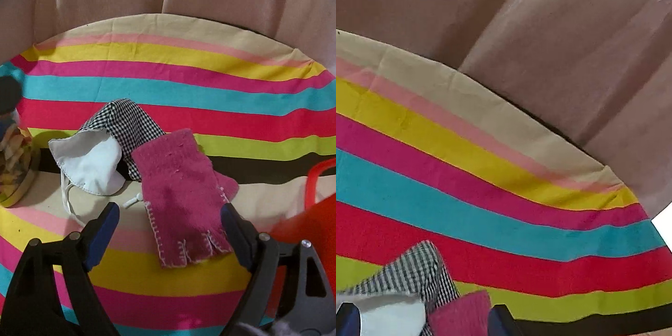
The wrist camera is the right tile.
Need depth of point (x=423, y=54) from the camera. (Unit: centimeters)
36.8

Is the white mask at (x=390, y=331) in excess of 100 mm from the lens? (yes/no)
yes

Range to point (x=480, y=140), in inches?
16.9

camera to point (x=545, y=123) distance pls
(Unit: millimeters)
495

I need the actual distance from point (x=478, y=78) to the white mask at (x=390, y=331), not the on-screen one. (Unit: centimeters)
34.7

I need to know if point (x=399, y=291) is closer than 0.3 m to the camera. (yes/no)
yes

